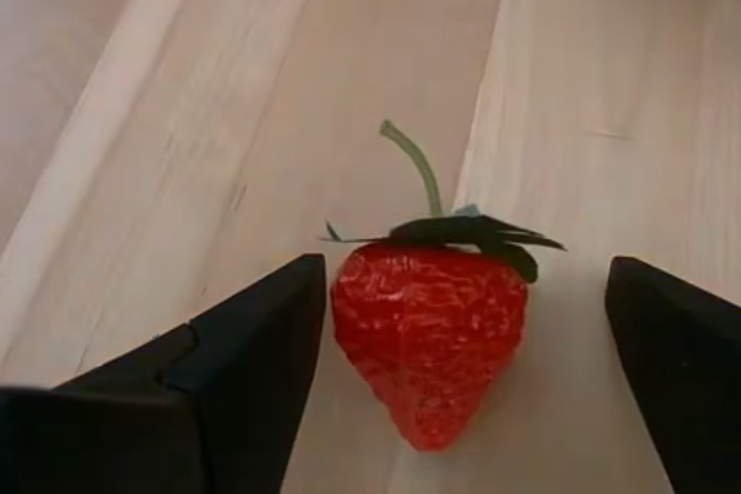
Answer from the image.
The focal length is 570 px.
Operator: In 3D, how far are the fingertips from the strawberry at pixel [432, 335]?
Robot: 24 millimeters
